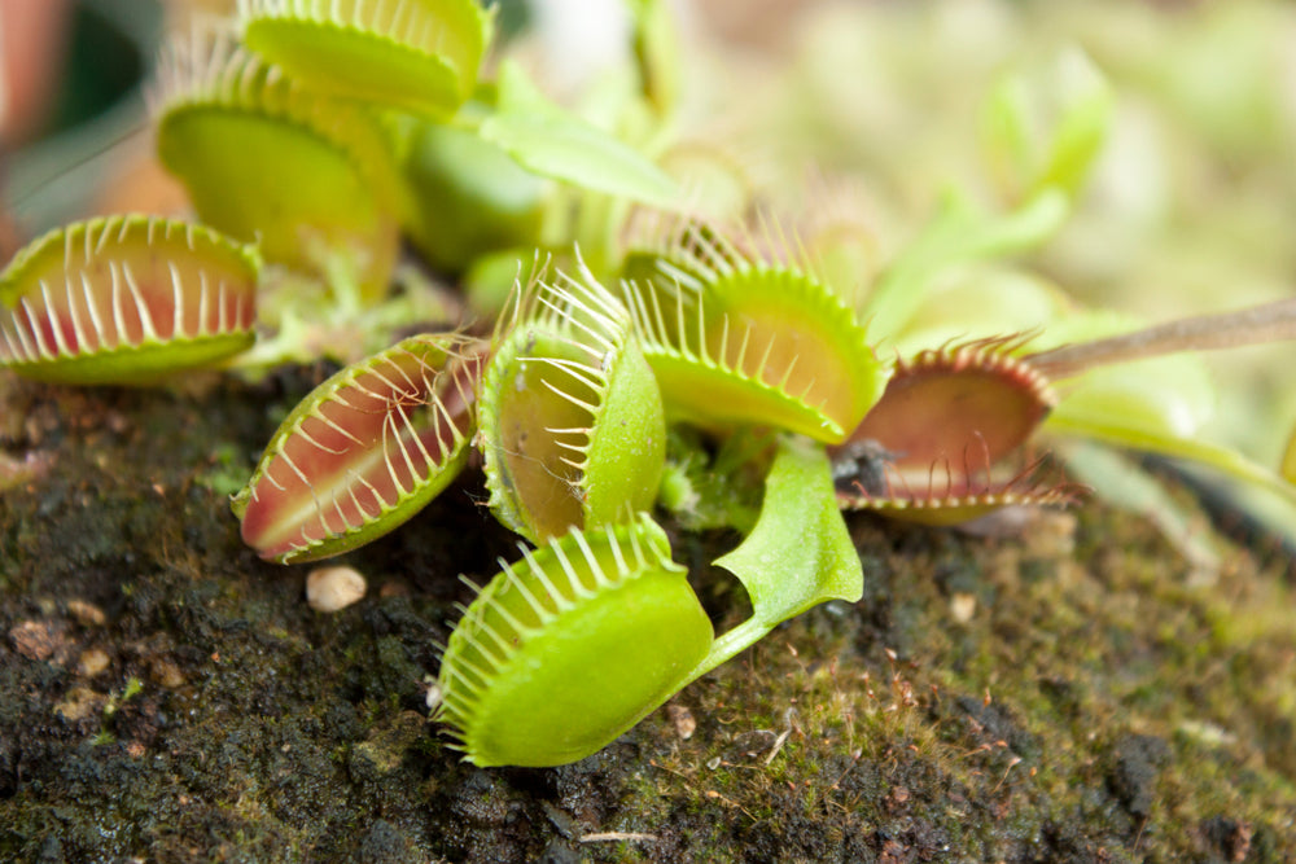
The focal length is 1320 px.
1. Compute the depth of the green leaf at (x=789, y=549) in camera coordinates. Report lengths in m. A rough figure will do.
Approximately 0.11 metres.
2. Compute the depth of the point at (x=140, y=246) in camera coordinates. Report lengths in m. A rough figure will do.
Approximately 0.12 metres.
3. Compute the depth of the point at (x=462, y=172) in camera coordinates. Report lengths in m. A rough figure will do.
Approximately 0.14 metres.
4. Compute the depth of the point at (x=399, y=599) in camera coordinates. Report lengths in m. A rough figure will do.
Approximately 0.11 metres.
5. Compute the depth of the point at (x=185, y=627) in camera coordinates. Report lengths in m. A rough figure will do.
Approximately 0.11 metres.
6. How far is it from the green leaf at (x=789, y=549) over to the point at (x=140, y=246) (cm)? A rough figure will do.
Estimated: 6 centimetres.
